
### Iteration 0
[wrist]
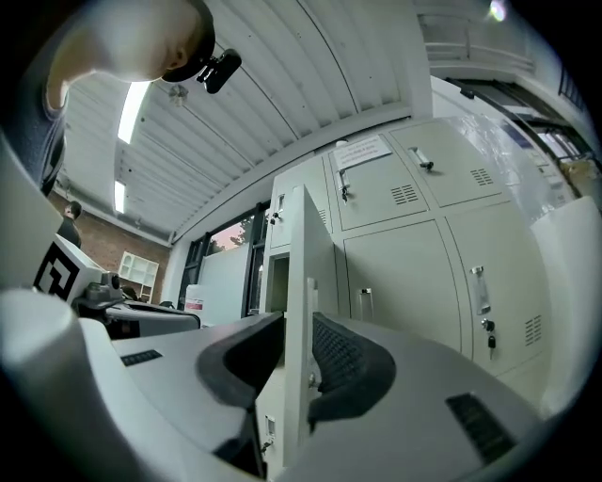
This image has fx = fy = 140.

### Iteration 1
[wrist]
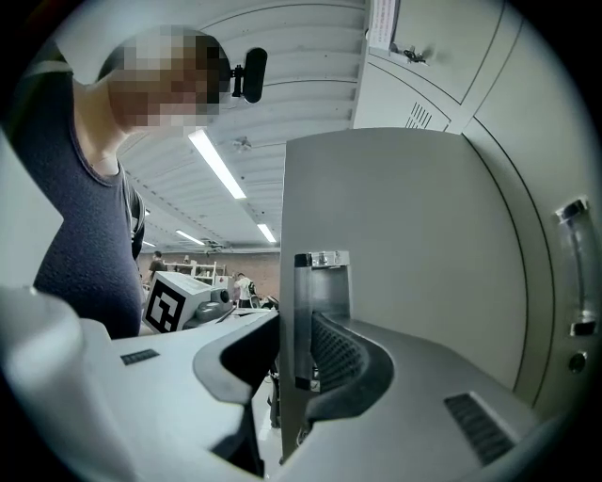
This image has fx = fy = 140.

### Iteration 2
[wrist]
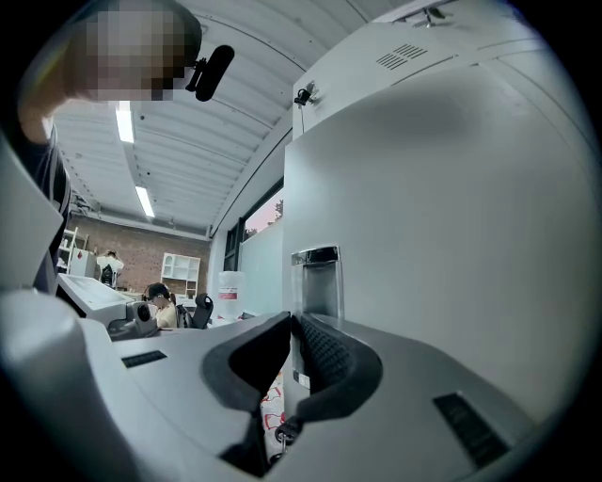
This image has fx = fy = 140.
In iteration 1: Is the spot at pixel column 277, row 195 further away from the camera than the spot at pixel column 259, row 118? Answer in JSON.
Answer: {"answer": true}
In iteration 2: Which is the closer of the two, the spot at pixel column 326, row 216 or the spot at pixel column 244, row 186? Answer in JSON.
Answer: {"answer": "spot at pixel column 326, row 216"}
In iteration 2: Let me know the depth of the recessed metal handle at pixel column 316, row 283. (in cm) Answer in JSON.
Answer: {"answer_cm": 11}
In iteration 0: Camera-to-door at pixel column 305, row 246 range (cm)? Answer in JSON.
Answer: {"answer_cm": 18}
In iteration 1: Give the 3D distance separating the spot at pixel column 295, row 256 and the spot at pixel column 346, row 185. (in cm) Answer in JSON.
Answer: {"answer_cm": 7}
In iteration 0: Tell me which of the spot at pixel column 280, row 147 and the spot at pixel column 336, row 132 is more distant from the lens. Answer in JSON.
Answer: {"answer": "spot at pixel column 280, row 147"}
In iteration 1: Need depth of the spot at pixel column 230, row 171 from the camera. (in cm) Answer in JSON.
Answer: {"answer_cm": 158}
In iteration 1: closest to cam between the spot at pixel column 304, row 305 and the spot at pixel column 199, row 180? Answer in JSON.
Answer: {"answer": "spot at pixel column 304, row 305"}
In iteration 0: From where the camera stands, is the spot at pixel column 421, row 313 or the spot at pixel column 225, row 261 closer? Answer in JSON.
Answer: {"answer": "spot at pixel column 421, row 313"}
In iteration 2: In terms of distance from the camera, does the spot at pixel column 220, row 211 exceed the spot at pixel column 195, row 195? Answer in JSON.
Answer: {"answer": true}
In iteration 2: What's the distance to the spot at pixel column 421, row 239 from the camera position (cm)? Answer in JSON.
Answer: {"answer_cm": 7}
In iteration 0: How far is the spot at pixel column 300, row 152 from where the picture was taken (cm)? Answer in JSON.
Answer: {"answer_cm": 144}
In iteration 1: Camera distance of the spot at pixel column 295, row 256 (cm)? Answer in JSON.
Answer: {"answer_cm": 12}
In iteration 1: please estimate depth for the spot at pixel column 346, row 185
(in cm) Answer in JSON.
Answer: {"answer_cm": 11}
